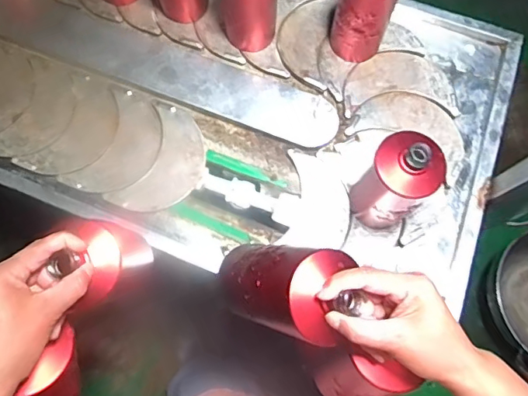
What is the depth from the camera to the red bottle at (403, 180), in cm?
66.8
